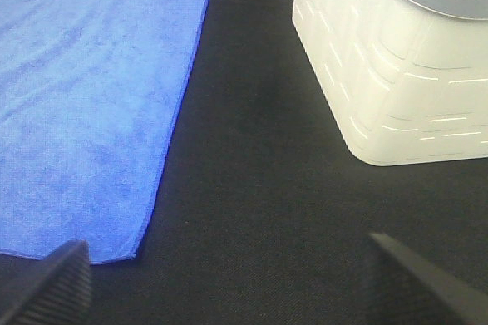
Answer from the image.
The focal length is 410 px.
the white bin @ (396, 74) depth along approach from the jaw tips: 24.4 centimetres
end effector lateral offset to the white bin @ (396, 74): 15.0 centimetres to the right
